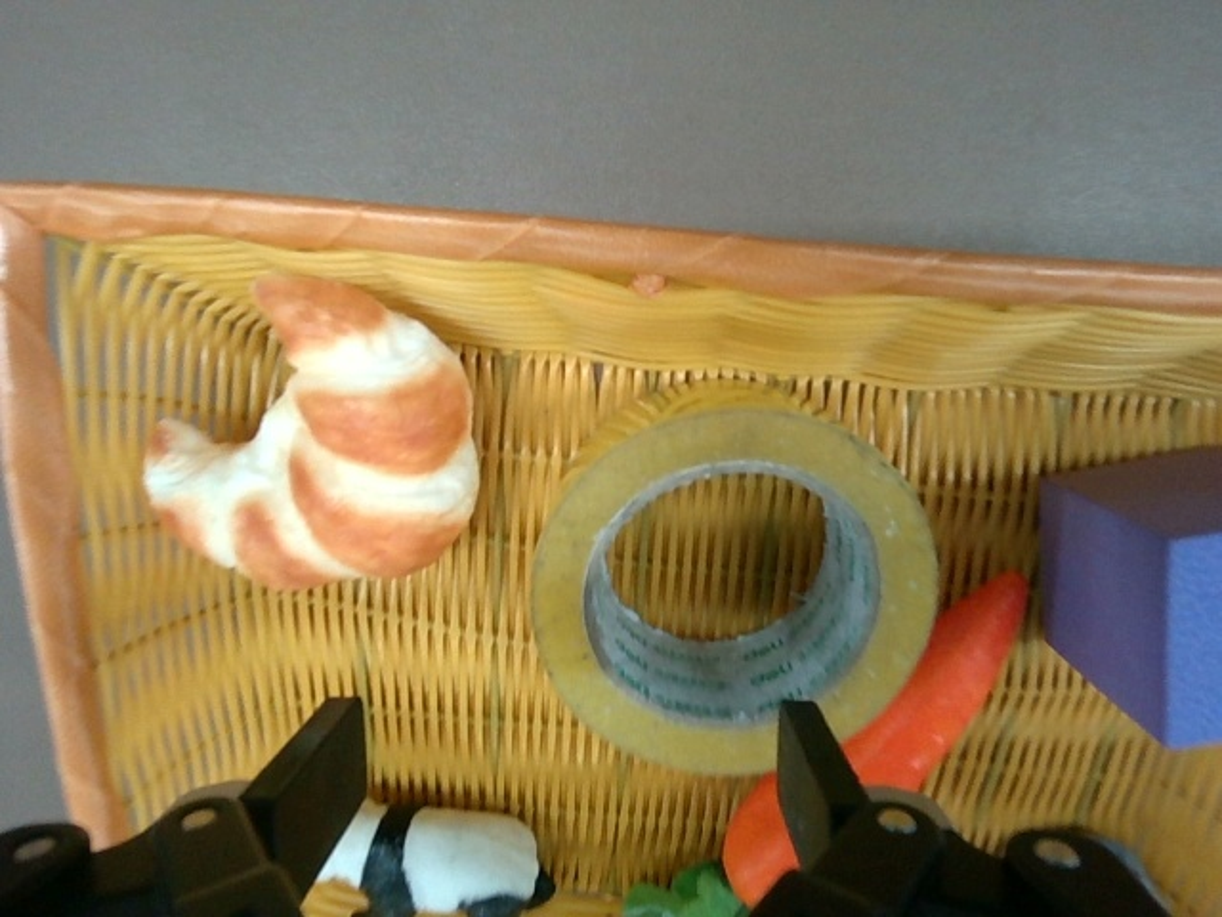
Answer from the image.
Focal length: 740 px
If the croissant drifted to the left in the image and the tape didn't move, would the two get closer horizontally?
no
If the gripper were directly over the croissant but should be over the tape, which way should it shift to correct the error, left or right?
right
